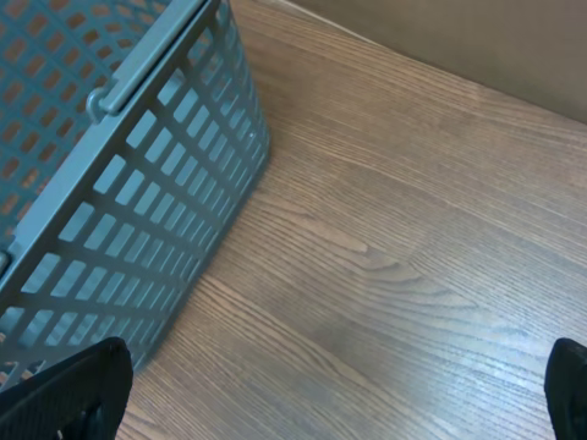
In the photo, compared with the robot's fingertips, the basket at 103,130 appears higher.
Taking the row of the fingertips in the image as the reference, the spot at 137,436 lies below it.
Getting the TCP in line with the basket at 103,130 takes 0.13 meters to the left and 0.02 meters up.
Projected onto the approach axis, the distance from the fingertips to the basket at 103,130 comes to 0.15 meters.
